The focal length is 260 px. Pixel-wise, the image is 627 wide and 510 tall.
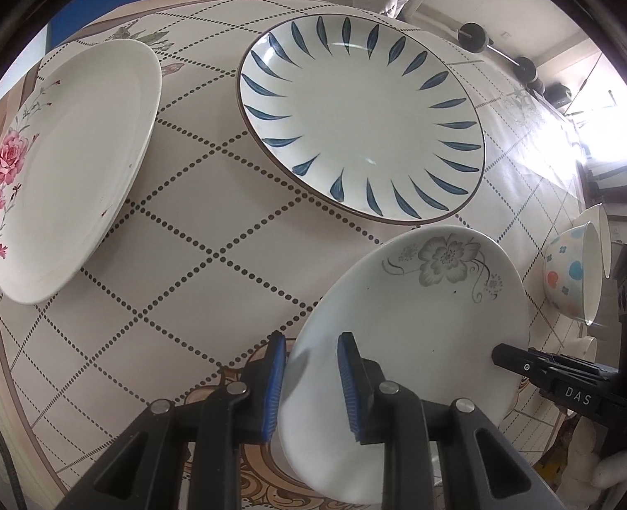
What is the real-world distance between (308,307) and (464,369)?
0.390ft

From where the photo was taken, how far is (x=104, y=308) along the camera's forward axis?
0.387 feet

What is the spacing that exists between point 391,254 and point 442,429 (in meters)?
0.078

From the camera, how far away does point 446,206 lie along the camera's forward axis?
5.53 inches

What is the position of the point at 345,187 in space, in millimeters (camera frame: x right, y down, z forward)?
(19, -39, 144)

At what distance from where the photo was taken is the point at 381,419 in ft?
0.207

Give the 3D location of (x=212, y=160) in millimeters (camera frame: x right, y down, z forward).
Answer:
(-61, -58, 137)

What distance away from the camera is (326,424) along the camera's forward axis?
0.104m

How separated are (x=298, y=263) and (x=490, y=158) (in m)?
0.205

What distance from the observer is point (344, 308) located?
0.364 feet

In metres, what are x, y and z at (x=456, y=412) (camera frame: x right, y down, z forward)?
(0.045, 0.048, 0.058)

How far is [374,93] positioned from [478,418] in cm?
20.4

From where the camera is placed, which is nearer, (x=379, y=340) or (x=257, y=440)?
(x=257, y=440)

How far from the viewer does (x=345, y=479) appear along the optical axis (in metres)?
0.101

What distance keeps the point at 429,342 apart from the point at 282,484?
15.2 cm

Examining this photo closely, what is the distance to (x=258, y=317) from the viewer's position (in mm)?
138

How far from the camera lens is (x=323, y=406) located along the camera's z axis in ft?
0.344

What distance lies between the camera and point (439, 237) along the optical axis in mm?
120

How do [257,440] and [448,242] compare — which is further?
[448,242]

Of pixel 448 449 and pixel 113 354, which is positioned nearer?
pixel 448 449

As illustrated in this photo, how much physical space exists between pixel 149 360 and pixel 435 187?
0.216 m
